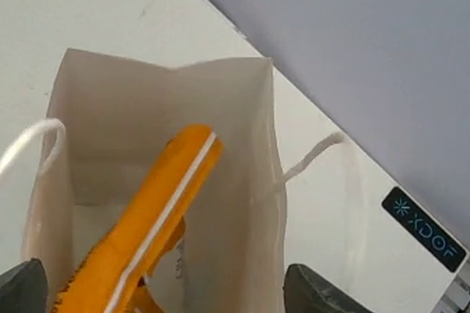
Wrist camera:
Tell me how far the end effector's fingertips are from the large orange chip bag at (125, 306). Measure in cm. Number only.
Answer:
11.6
